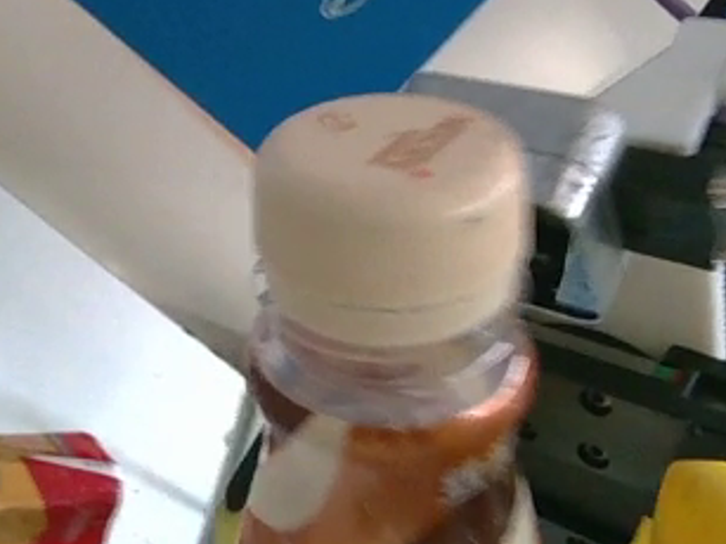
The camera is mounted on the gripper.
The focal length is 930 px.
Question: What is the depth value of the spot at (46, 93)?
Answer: approx. 73.0 centimetres

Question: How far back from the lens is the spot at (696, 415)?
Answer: approx. 18.8 centimetres

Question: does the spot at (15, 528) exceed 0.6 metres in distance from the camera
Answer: no

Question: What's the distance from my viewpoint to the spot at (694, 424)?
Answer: approx. 18.7 centimetres

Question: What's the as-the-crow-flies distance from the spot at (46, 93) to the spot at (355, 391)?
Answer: approx. 68.3 centimetres

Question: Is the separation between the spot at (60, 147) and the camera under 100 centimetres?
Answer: yes

